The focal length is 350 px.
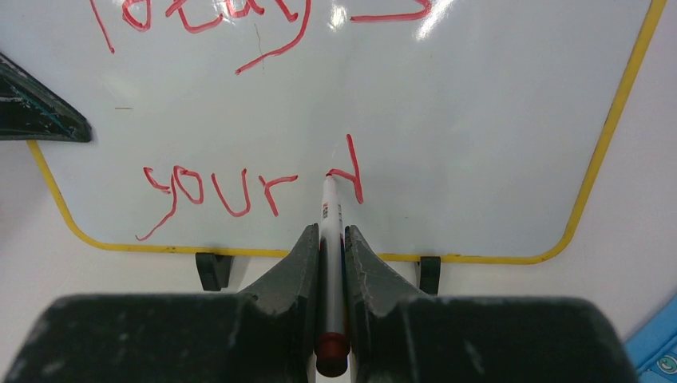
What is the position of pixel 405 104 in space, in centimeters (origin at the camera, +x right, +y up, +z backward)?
(4.0, 5.0, -19.8)

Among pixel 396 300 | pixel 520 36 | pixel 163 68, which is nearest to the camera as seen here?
pixel 396 300

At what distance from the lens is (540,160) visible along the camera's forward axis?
20.9cm

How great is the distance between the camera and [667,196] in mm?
276

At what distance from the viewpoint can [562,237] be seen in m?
0.234

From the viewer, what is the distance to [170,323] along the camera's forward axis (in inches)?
1.27

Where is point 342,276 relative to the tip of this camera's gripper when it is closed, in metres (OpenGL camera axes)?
(0.003, -0.010, 0.040)

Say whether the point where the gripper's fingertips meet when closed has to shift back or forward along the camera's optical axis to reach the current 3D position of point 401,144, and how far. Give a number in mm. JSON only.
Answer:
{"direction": "forward", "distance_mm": 60}

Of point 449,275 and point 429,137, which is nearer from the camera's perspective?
point 429,137

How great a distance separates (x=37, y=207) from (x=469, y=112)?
369 mm

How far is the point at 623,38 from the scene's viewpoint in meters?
0.174

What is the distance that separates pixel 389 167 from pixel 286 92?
7.8 centimetres

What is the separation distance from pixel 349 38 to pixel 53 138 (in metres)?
0.194

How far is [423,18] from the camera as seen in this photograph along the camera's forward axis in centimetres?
17.6

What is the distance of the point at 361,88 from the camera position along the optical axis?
7.67 inches

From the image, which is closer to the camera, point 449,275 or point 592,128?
point 592,128

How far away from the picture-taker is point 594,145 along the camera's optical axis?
0.663ft

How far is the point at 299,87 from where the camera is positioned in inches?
7.77

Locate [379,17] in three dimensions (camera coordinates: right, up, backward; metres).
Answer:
(0.022, 0.090, -0.177)

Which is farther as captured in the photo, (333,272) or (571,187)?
(571,187)

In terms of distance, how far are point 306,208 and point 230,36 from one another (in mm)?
114

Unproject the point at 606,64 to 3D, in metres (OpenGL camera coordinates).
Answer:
(0.142, 0.067, -0.180)

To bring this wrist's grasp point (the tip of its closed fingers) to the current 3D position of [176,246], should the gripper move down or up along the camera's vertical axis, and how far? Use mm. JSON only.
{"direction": "down", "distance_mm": 25}

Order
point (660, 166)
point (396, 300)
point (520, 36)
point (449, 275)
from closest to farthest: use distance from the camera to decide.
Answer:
point (396, 300), point (520, 36), point (449, 275), point (660, 166)

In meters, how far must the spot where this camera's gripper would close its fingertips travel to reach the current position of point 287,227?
0.101

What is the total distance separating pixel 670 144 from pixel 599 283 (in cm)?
15.3
